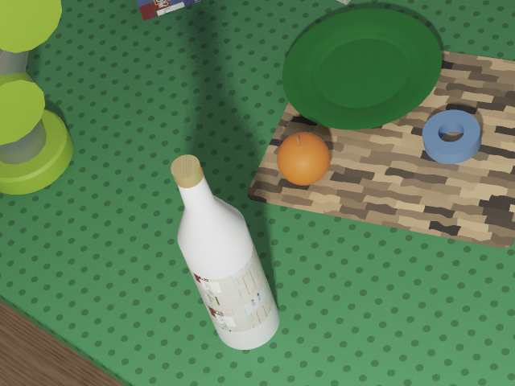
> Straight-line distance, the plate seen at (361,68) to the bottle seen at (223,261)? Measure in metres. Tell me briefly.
roughly 0.46m
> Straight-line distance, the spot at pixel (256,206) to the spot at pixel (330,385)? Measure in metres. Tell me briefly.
roughly 0.28m
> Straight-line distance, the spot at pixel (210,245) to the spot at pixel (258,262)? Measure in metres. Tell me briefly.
roughly 0.09m
